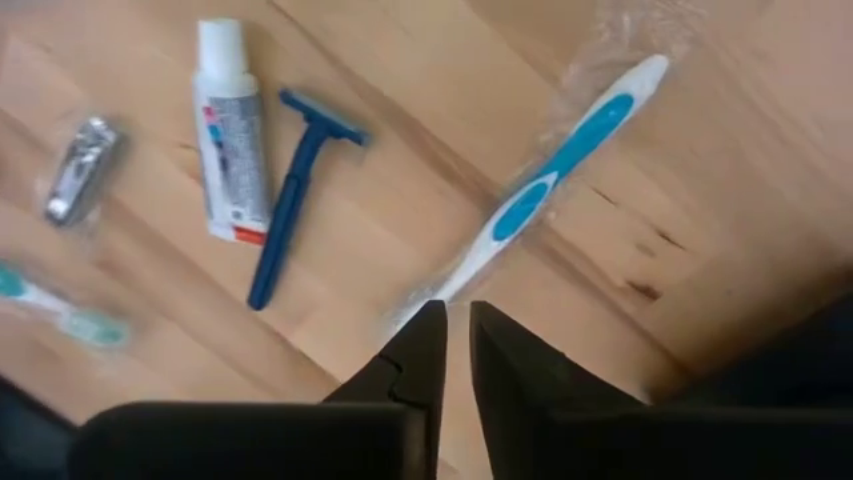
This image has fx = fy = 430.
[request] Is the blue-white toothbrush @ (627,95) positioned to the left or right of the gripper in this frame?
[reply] Right
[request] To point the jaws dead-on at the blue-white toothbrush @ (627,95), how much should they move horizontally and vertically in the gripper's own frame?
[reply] Right 6.2 cm / up 5.1 cm
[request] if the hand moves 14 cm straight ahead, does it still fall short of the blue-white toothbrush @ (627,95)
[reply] No
